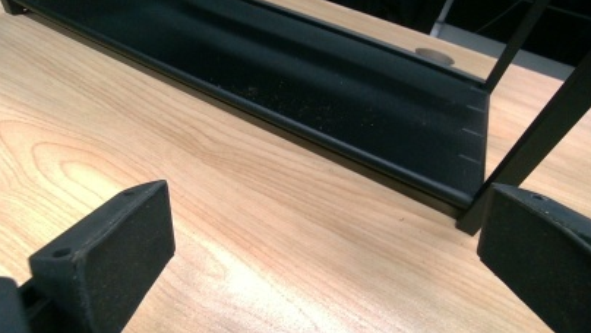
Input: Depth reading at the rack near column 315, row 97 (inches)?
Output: 6.4 inches
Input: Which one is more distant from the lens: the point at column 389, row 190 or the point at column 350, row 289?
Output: the point at column 389, row 190
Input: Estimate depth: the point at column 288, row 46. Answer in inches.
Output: 8.2 inches
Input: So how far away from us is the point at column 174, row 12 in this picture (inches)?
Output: 8.6 inches
